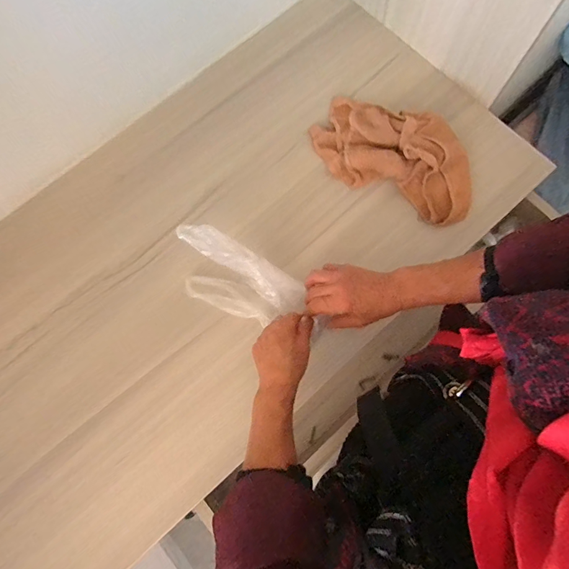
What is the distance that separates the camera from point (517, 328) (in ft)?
0.712

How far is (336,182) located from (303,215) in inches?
3.03

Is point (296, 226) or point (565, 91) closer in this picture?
point (296, 226)

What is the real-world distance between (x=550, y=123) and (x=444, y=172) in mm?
337

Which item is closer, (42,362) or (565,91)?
(42,362)

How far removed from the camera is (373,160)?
0.564 meters

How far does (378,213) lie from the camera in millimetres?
563

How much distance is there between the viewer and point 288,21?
0.657 metres

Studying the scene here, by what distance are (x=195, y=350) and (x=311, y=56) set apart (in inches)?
21.72

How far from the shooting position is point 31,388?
0.546m

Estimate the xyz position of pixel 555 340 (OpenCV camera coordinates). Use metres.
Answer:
(0.151, 0.031, 0.195)

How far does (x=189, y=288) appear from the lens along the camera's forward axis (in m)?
0.538

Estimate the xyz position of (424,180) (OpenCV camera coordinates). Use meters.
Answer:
(0.215, -0.160, 0.544)

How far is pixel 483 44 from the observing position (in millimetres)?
543

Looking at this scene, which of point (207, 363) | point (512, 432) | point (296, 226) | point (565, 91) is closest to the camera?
point (512, 432)

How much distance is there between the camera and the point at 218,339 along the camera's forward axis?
0.527 meters

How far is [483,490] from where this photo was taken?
17.9 cm

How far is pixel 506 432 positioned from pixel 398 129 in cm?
49.1

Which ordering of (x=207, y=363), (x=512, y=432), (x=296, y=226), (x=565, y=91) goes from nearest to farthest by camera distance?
(x=512, y=432), (x=207, y=363), (x=296, y=226), (x=565, y=91)

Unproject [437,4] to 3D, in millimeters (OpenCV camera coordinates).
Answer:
(236, -432, 551)

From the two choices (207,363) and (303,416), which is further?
(303,416)

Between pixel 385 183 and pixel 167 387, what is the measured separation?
454 mm

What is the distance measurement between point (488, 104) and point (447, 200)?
20.5 centimetres
